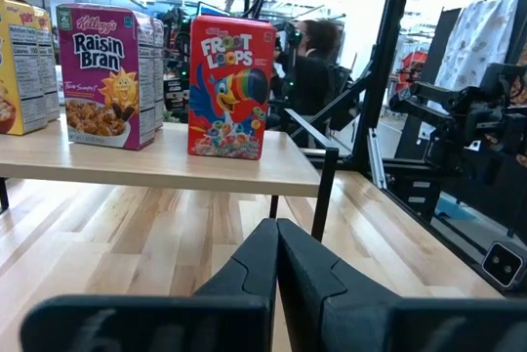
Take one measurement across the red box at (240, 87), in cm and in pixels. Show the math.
Physical size: about 7.1 cm
Opposite edges: (191, 84), (269, 90)
Size in the image = sqrt((269 - 191)^2 + (90 - 84)^2) = 78 px
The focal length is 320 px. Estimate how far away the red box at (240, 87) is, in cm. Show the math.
Depth = focal length * physical size / size in the image = 320 * 7.1 / 78 = 29.1 cm
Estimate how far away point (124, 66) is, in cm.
27.0
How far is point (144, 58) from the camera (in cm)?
28.5
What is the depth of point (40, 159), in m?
0.260
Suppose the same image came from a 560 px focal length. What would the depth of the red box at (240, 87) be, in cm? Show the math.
Depth = focal length * physical size / size in the image = 560 * 7.1 / 78 = 51.0 cm
